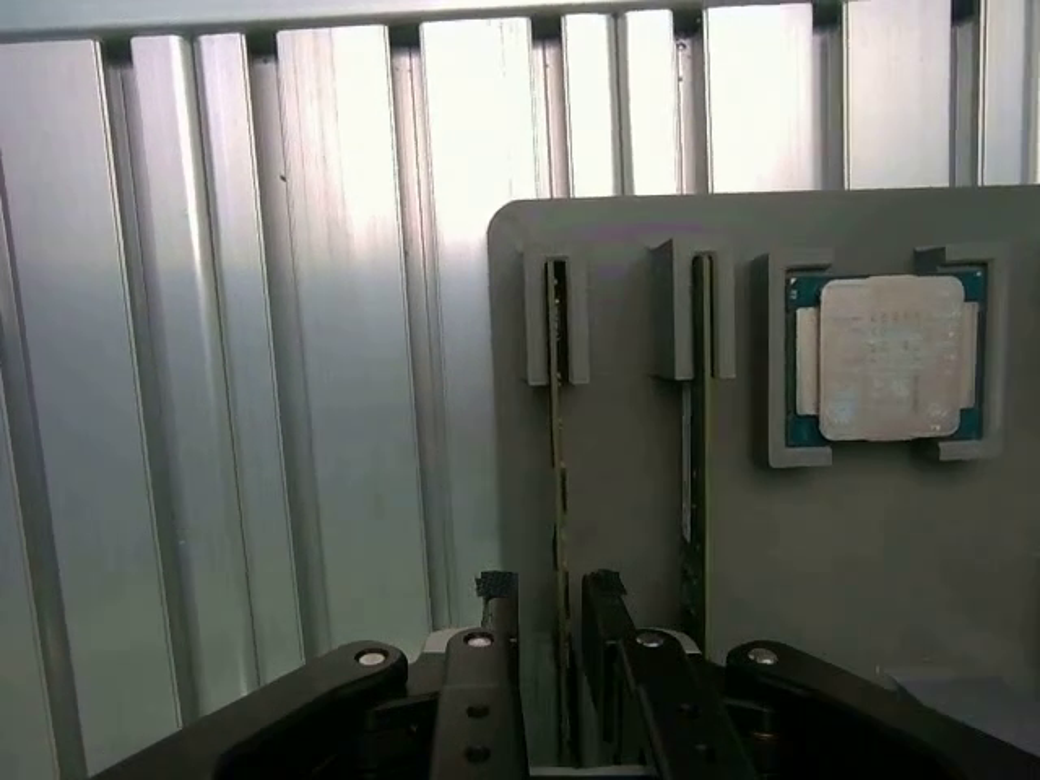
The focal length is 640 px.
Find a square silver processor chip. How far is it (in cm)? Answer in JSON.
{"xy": [889, 329], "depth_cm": 16.7}
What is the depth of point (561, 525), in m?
0.17
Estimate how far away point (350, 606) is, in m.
0.19
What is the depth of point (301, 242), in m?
0.18
